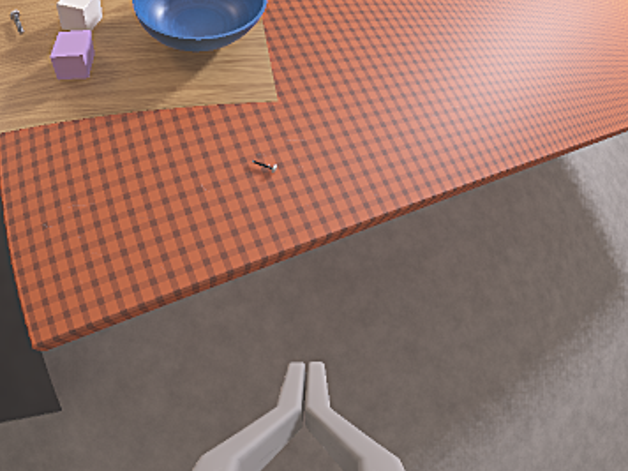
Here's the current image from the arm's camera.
Which of these is nearer to the robot's fingertips: the bowl located at [198, 2] or the cube located at [73, 55]?
cube

how far left right up down to get on the block located at [80, 9]
Use inches. Number only. Positive means right and down.
-9.0, -8.0

How far is it from the fingertips to pixel [371, 201]? Use inches. Number only.
9.7

Shift the hand to face pixel [471, 89]: how much over and up or down? Use inches. Number only. Count right and down as positive.
+7.0, -4.8

From the tips of the fingers, how far is it to pixel [214, 253]? Use inches. Number only.
7.7

